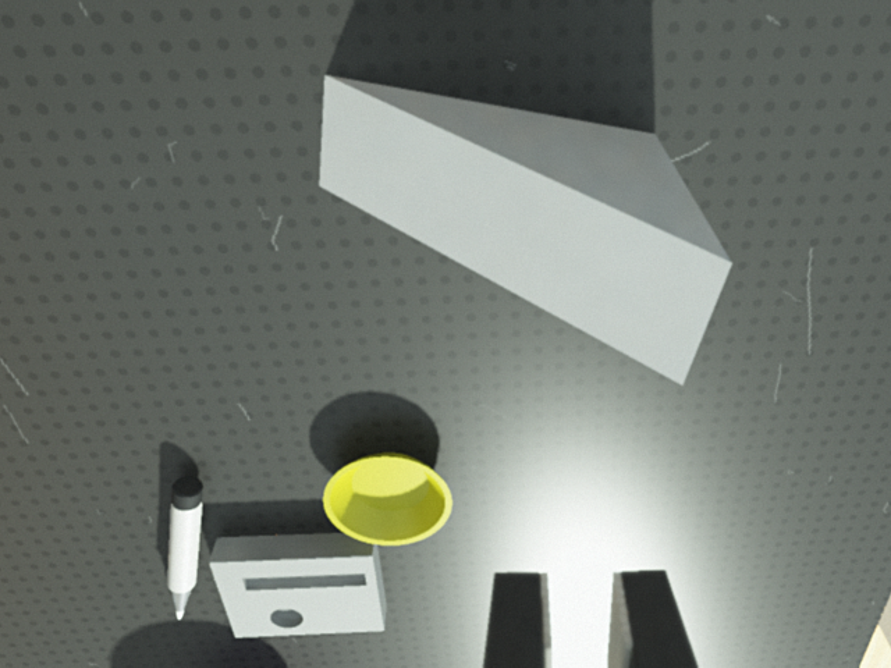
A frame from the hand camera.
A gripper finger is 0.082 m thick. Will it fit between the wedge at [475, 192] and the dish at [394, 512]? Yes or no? Yes.
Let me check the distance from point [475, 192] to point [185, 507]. About 0.227 m.
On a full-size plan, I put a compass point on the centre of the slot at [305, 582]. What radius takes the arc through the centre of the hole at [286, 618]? About 0.034 m.
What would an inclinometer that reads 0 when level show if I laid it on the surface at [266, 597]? About 1 degree.
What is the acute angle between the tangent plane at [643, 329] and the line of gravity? About 51 degrees.
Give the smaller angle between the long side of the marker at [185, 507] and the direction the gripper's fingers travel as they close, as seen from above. About 73 degrees.
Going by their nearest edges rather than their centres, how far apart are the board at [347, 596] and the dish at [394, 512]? About 0.009 m.
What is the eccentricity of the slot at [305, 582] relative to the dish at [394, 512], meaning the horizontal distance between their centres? About 0.074 m.
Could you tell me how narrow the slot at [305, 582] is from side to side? About 0.011 m.
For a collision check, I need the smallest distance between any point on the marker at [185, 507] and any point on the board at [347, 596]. About 0.008 m.
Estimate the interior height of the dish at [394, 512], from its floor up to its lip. About 0.012 m.
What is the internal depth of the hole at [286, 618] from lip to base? About 0.006 m.
